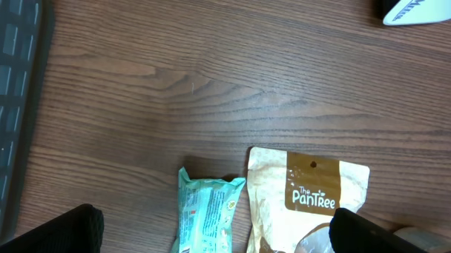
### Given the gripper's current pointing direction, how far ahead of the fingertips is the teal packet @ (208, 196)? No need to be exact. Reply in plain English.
Moving straight along its axis, the tool tip reaches the level of the teal packet @ (208, 196) after 14 cm.

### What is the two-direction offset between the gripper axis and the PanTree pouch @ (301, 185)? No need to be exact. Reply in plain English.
The sideways and vertical offset from the gripper's axis to the PanTree pouch @ (301, 185) is 10 cm right and 10 cm down.

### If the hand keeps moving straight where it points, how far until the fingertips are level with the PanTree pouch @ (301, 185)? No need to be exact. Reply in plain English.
Along the tool axis, the PanTree pouch @ (301, 185) sits beyond the tool tip by 15 cm.

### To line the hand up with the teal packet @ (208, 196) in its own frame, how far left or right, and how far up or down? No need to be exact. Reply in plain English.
The in-plane displacement from the gripper axis to the teal packet @ (208, 196) amounts to 1 cm left and 11 cm down.

